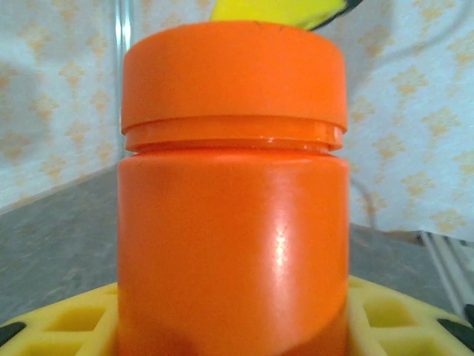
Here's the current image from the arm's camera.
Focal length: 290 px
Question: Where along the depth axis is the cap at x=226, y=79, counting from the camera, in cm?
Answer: Around 4.6 cm

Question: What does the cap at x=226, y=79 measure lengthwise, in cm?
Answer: Around 4.5 cm

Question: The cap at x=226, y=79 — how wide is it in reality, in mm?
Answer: Around 18 mm

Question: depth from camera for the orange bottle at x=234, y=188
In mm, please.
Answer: Around 47 mm

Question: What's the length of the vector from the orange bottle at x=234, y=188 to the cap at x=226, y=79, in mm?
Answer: Around 17 mm

